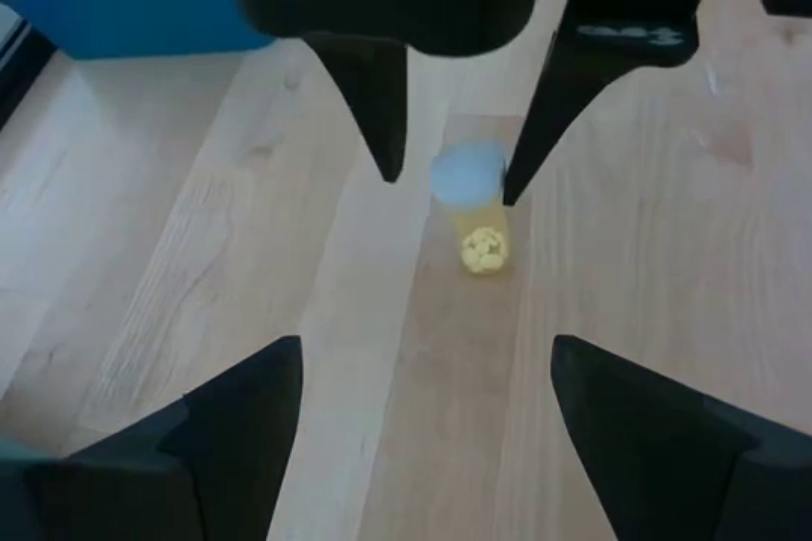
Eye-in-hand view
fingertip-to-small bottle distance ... 8.0 centimetres
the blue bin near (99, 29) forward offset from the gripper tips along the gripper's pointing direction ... 24.8 centimetres
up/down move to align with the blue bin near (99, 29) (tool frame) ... 9.8 centimetres up
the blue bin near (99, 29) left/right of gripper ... left
